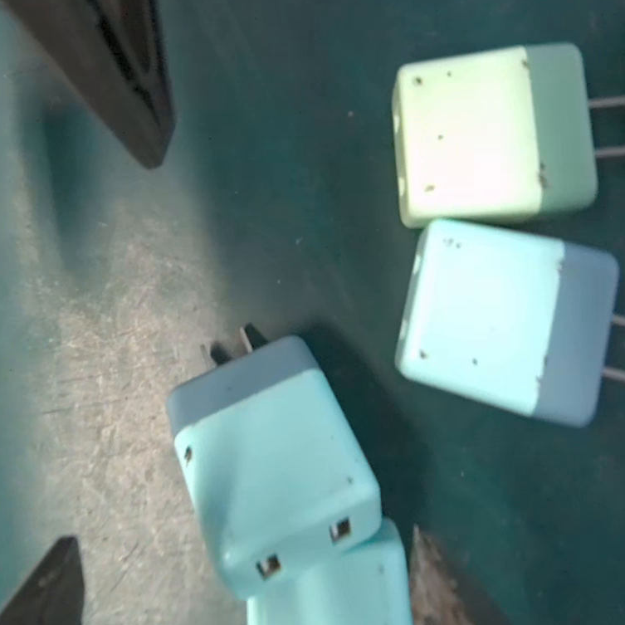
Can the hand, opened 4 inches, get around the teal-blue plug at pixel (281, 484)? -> yes
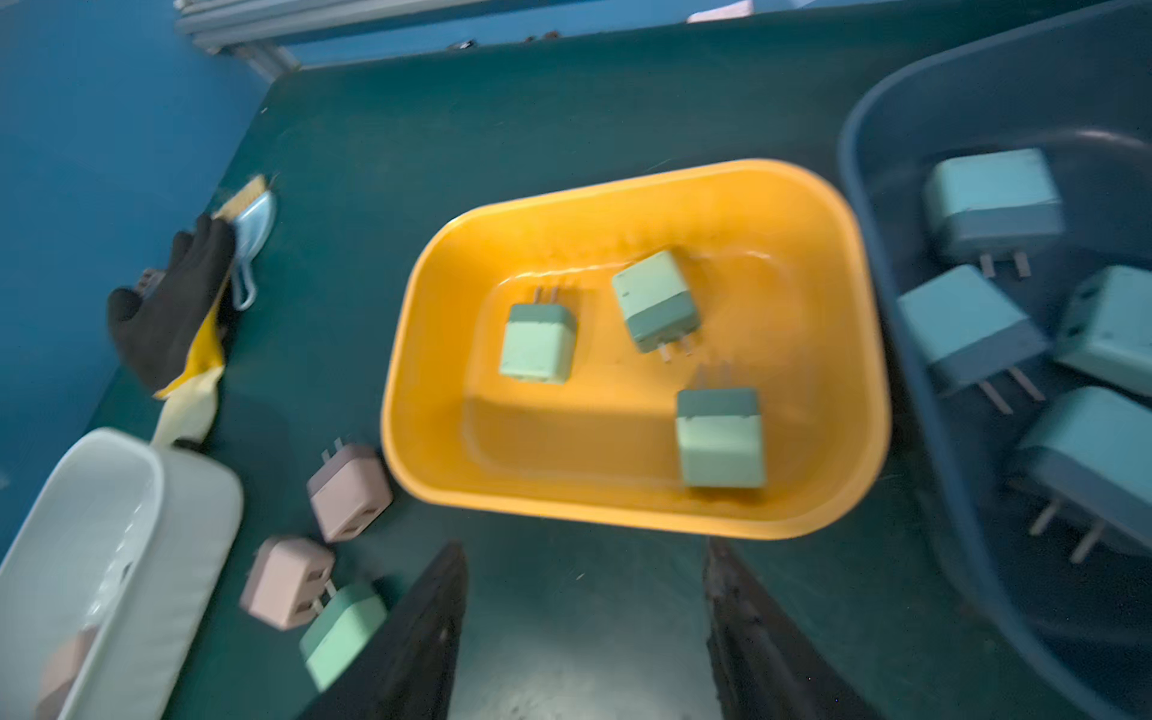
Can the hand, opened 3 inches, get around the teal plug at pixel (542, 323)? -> yes
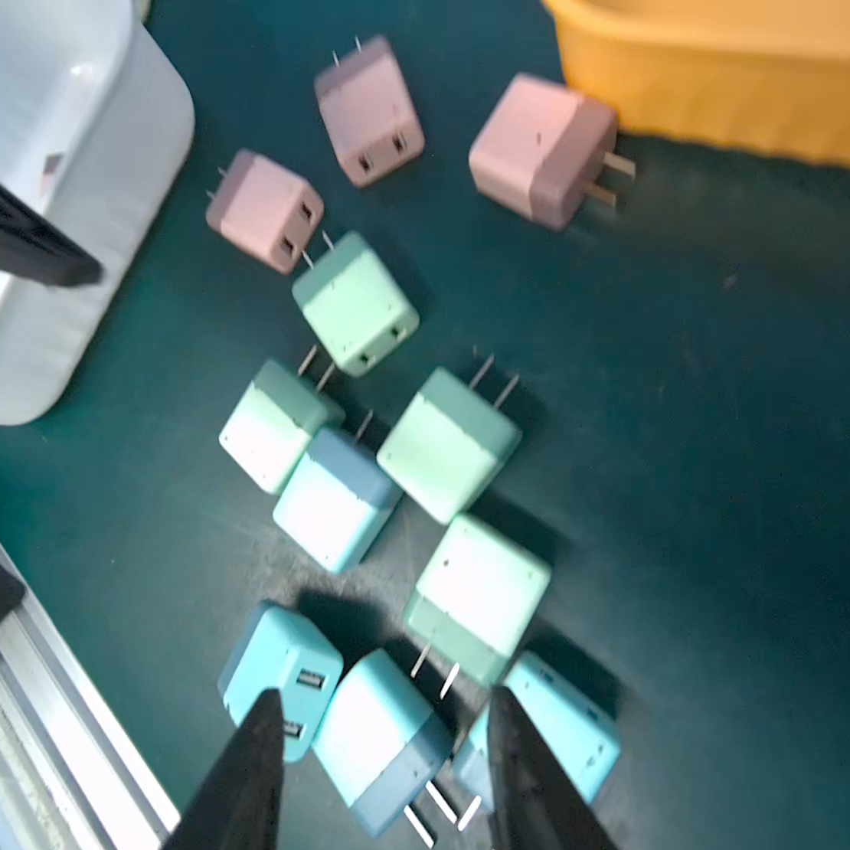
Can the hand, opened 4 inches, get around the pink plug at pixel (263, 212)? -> yes
